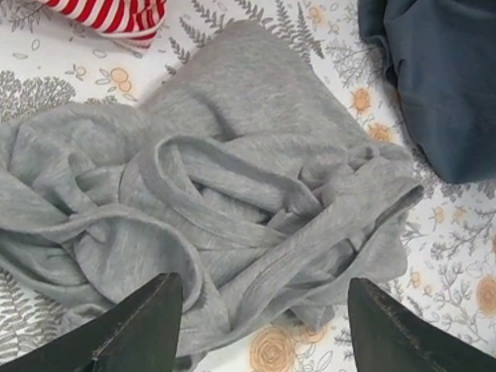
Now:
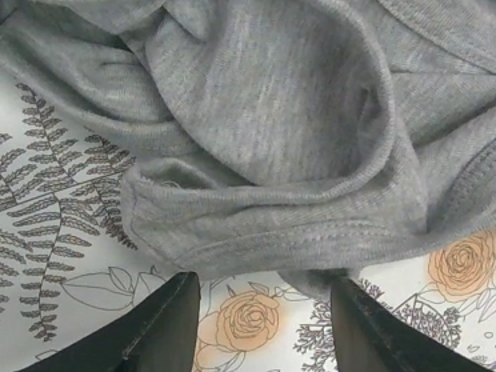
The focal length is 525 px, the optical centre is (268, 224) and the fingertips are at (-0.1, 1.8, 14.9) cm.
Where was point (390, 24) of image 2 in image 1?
[195, 229]
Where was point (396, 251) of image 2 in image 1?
[213, 342]
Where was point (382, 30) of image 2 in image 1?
[192, 232]
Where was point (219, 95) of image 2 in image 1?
[113, 269]
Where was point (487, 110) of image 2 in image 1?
[250, 264]
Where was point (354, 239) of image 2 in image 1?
[190, 339]
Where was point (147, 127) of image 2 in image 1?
[74, 288]
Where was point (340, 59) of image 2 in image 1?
[174, 247]
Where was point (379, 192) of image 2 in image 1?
[199, 311]
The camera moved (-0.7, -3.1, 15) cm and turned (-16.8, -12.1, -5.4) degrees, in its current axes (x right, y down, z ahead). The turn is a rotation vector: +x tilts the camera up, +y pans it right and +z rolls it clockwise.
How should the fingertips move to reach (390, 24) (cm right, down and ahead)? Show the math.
Same point in image 1: (195, 229)
Lens distortion: small
With the camera's turn undone = (195, 229) rotated by (16.8, 12.1, 5.4) degrees = (314, 69)
Shift in x = 314 − 390 = -76 px
Pixels from centre = 314 − 268 = 46 px
Depth = (focal length × move right − pixels from centre × move ahead) ÷ shift = (525 × (-0.7) − 46 × 15) ÷ (-76) = (-367.5 − 690) ÷ (-76) = -1057.5 ÷ (-76) = 13.9 cm
Right of the camera = (x − centre x) × depth ÷ focal length = (390 − 268) × 13.9 ÷ 525 = 3.2 cm
Down from the camera = (y − centre y) × depth ÷ focal length = (24 − 224) × 13.9 ÷ 525 = -5.3 cm
Offset = (right, down, depth) − fingertips = (3.2, -5.3, 13.9) − (-0.1, 1.8, 14.9) = (3.3, -7.1, -1.0) cm
Would closing now pinch that exact spot? no
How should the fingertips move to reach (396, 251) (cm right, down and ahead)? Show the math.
Same point in image 1: (213, 342)
Lens distortion: small
With the camera's turn undone = (213, 342) rotated by (16.8, 12.1, 5.4) degrees = (321, 185)
Shift in x = 321 − 396 = -75 px
Pixels from centre = 321 − 268 = 53 px
Depth = (focal length × move right − pixels from centre × move ahead) ÷ shift = (525 × (-0.7) − 53 × 15) ÷ (-75) = (-367.5 − 795) ÷ (-75) = -1162.5 ÷ (-75) = 15.5 cm
Right of the camera = (x − centre x) × depth ÷ focal length = (396 − 268) × 15.5 ÷ 525 = 3.8 cm
Down from the camera = (y − centre y) × depth ÷ focal length = (251 − 224) × 15.5 ÷ 525 = 0.8 cm
Offset = (right, down, depth) − fingertips = (3.8, 0.8, 15.5) − (-0.1, 1.8, 14.9) = (3.9, -1.0, 0.6) cm
Would closing now pinch that exact spot? maybe
